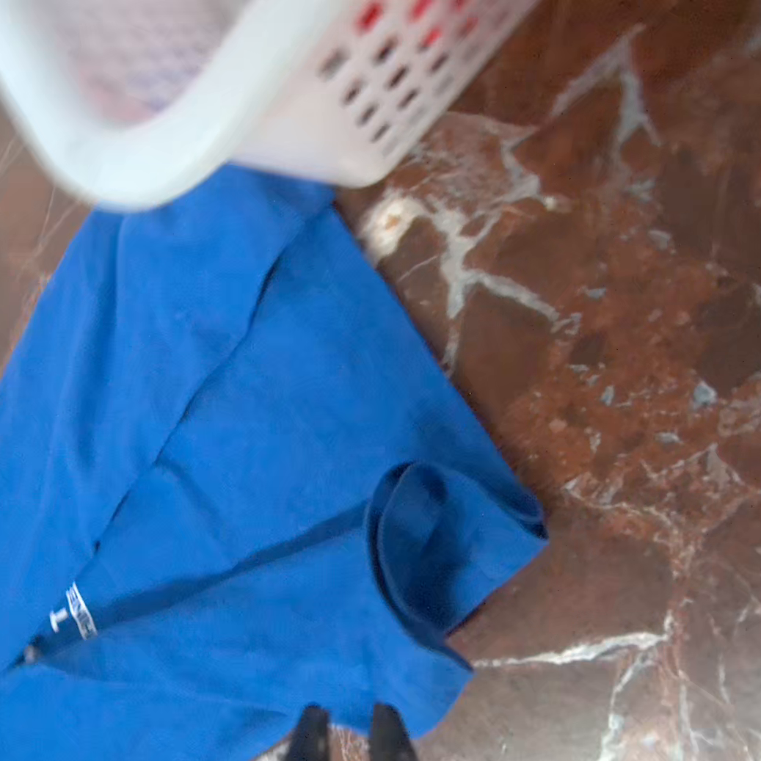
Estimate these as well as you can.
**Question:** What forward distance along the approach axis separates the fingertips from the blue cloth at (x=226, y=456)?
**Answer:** 13.0cm

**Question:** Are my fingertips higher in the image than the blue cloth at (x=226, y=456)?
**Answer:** No

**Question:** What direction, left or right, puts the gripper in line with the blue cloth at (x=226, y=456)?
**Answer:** Left

